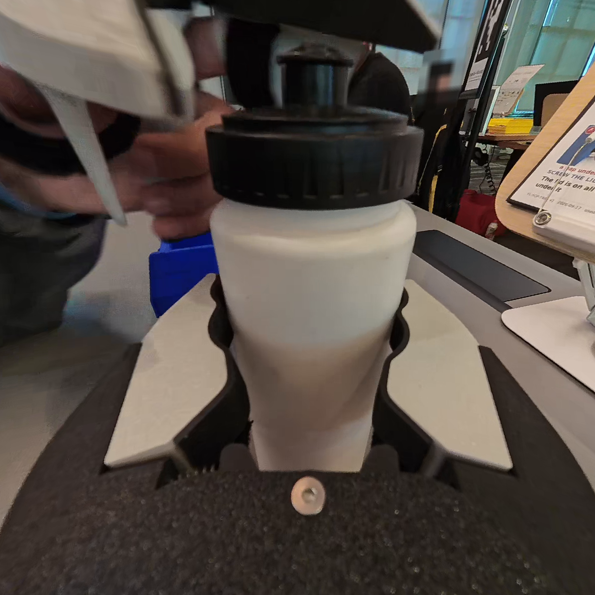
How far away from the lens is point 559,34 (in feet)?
14.900

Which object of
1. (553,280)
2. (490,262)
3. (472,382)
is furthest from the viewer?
(490,262)

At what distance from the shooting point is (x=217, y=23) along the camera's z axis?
0.121 meters

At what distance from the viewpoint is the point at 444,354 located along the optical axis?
0.267 feet

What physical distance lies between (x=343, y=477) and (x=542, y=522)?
0.116 ft

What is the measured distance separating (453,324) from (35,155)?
0.165m

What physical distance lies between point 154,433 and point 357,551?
0.153ft

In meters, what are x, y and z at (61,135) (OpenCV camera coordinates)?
(-0.088, -0.060, 0.111)

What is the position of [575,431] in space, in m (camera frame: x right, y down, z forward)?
(0.224, 0.109, 0.213)

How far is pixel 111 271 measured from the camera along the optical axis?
1.480 ft

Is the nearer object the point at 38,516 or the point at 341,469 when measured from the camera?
the point at 38,516

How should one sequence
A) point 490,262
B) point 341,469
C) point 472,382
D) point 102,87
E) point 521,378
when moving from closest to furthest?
point 102,87 < point 472,382 < point 341,469 < point 521,378 < point 490,262

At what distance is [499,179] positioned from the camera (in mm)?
3329

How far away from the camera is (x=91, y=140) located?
0.217ft

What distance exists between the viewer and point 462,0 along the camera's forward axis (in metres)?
4.284

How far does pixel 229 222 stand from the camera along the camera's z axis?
0.081 meters

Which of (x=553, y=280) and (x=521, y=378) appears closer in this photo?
(x=521, y=378)

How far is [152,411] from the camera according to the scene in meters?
0.068

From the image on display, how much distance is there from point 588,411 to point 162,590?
33.2 cm

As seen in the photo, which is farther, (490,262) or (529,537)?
(490,262)

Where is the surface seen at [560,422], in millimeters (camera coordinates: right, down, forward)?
(218, 104, 219)

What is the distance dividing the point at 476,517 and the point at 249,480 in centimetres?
3.9

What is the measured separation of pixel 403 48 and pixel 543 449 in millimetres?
134
